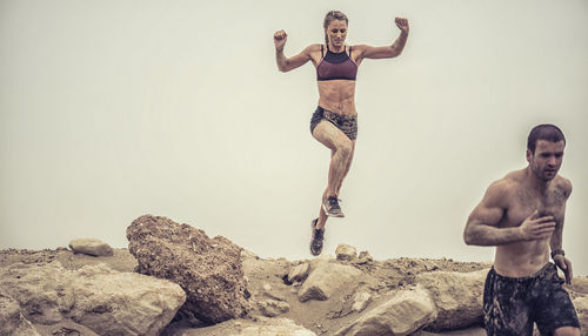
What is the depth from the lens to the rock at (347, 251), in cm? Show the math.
Edges: (334, 252), (357, 252)
Actual span across the view ≈ 34.8 cm
Apparent span = 357 − 334 = 23 px
Focal length ≈ 710 px
Depth = focal length × actual span / apparent span = 710 × 34.8 / 23 = 1074.3 cm
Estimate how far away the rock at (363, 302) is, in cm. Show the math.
Edges: (353, 299), (371, 299)
Actual span across the view ≈ 24.2 cm
Apparent span = 371 − 353 = 18 px
Depth = focal length × actual span / apparent span = 710 × 24.2 / 18 = 954.6 cm
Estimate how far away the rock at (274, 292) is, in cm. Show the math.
Edges: (261, 287), (286, 299)
Actual span across the view ≈ 39.2 cm
Apparent span = √((286 − 261)² + (299 − 287)²) = 28 px
Depth = focal length × actual span / apparent span = 710 × 39.2 / 28 = 994.0 cm
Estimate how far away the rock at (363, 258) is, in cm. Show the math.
Edges: (356, 260), (374, 260)
Actual span across the view ≈ 26.5 cm
Apparent span = 374 − 356 = 18 px
Depth = focal length × actual span / apparent span = 710 × 26.5 / 18 = 1045.3 cm
